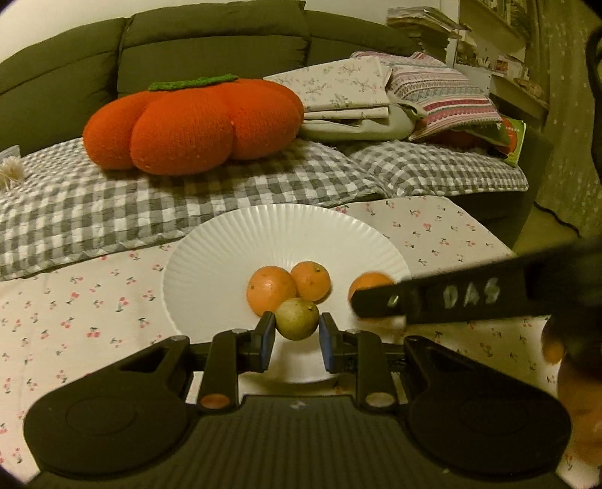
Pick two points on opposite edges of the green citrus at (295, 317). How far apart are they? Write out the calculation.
True span ~ 2.3 cm
Edge pixels: (287, 299), (306, 338)
Apparent span = sqrt((306 - 287)**2 + (338 - 299)**2) = 43 px
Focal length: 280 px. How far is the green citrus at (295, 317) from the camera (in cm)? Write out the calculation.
Distance from the camera = focal length * true span / apparent span = 280 * 2.3 / 43 = 15.0 cm
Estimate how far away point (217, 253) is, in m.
0.260
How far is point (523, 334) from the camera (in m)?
0.215
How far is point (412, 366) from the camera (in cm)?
8.1
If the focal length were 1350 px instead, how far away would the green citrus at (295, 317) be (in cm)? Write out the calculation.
Distance from the camera = focal length * true span / apparent span = 1350 * 2.3 / 43 = 72.2 cm
